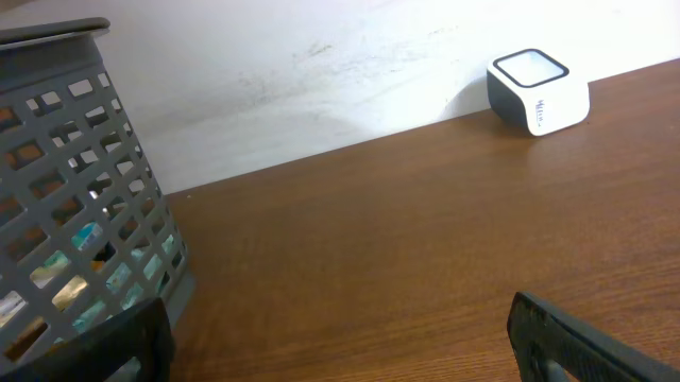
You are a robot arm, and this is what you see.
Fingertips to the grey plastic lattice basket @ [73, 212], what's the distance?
Close to 27.2 cm.

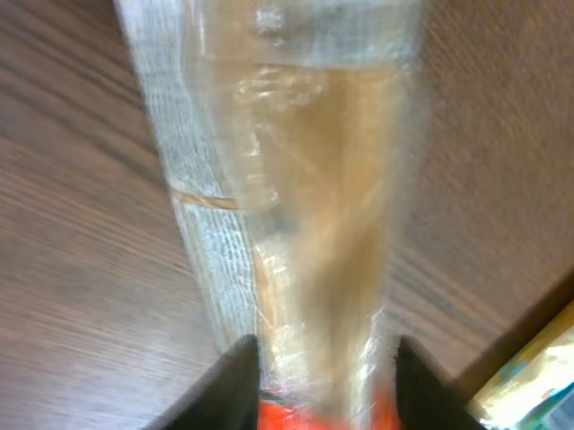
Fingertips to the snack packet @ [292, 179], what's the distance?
Close to 6.9 cm.

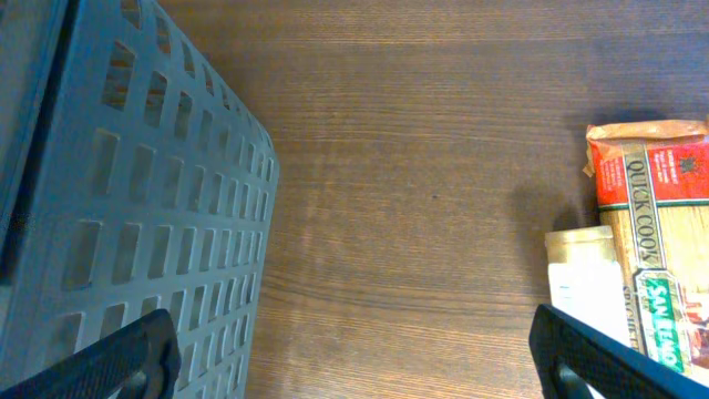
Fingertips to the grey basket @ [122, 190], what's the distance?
Close to 12.4 cm.

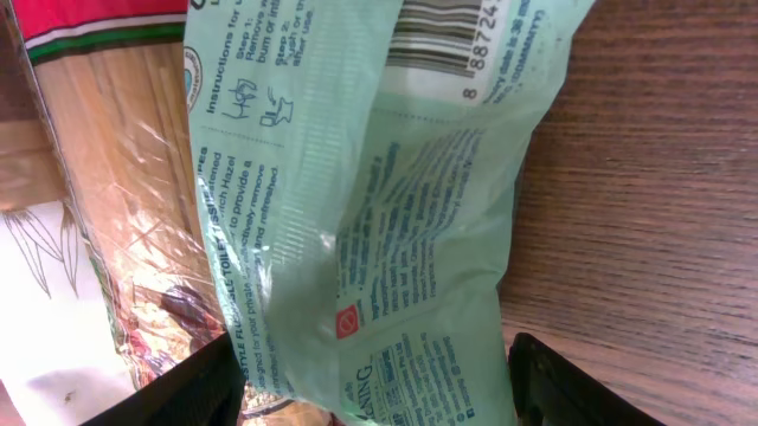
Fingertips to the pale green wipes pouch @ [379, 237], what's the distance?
Close to 3.9 cm.

